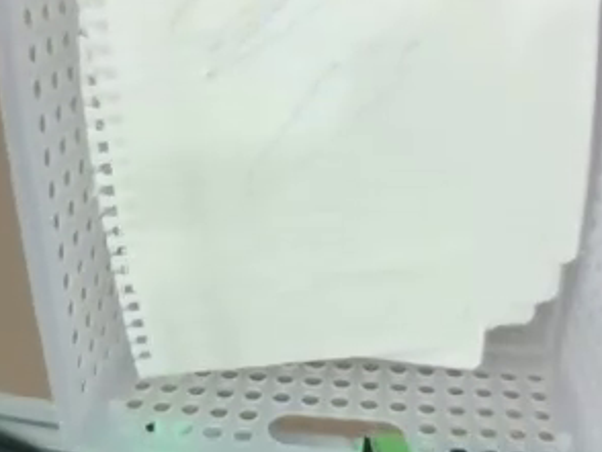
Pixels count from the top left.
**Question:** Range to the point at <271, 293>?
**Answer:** Estimated at 30.1 cm.

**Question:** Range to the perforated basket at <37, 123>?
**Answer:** Estimated at 23.7 cm.

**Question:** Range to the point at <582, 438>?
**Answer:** Estimated at 27.1 cm.

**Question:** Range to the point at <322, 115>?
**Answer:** Estimated at 27.6 cm.

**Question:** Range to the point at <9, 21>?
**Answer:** Estimated at 21.2 cm.

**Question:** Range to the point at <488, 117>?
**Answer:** Estimated at 27.4 cm.

